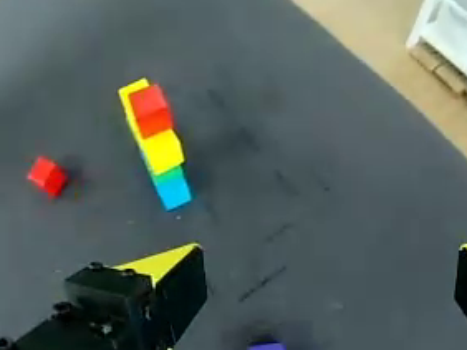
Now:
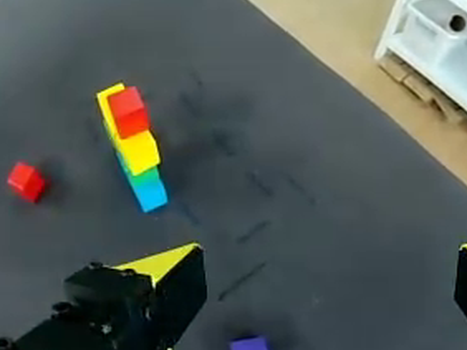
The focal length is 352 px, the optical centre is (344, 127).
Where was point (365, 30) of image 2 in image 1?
[397, 18]
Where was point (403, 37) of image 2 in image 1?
[436, 26]
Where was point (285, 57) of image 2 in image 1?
[315, 50]
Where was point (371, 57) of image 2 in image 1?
[403, 45]
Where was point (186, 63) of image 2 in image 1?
[212, 56]
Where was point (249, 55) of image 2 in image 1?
[277, 47]
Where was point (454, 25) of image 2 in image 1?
out of view
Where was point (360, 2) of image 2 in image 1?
out of view
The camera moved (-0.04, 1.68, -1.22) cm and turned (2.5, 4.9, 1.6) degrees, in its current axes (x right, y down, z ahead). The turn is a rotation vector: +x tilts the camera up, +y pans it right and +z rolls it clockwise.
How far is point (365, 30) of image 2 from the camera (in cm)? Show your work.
Match in image 1: (397, 18)
Lens distortion: too large to triangulate
Depth by eye ≈ 200.5 cm
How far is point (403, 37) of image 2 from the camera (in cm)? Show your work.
Match in image 1: (436, 26)
Lens distortion: too large to triangulate
Depth by eye ≈ 172.1 cm
